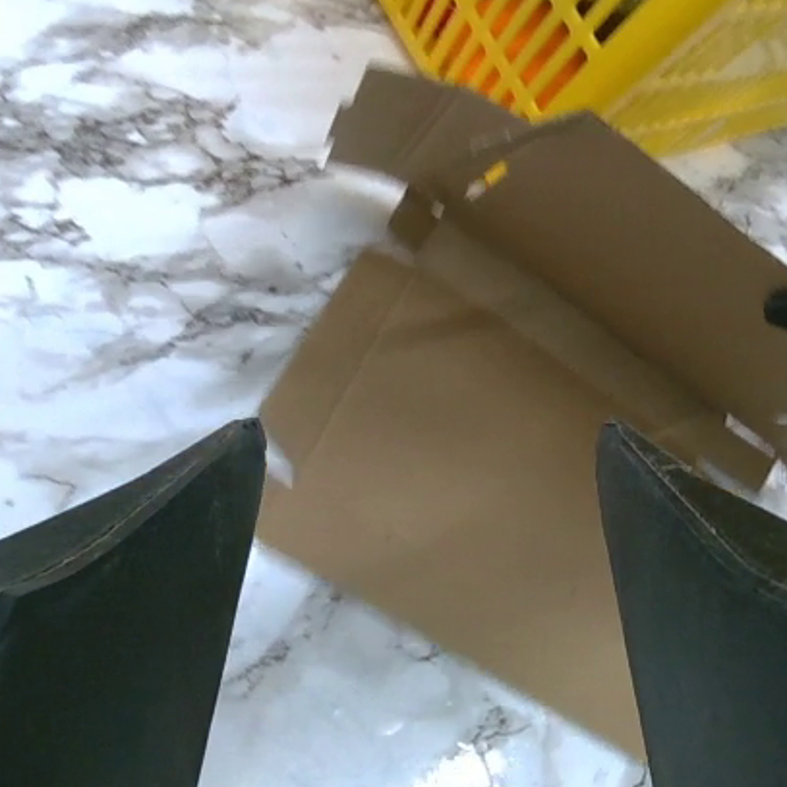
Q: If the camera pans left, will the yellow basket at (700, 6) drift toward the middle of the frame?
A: No
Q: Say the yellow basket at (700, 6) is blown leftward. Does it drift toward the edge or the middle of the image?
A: The middle
